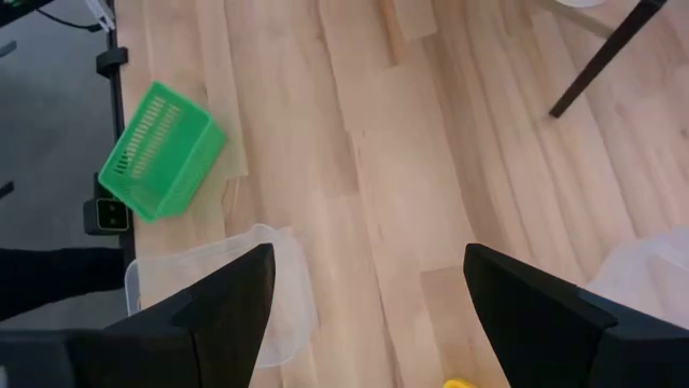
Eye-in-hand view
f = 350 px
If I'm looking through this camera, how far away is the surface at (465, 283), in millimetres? 367 mm
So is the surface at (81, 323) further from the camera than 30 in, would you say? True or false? true
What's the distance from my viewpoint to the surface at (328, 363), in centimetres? 39.5 cm
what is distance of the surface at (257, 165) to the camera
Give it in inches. 17.9 in
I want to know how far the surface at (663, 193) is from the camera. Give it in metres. 0.329 m
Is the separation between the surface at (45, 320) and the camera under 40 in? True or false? false
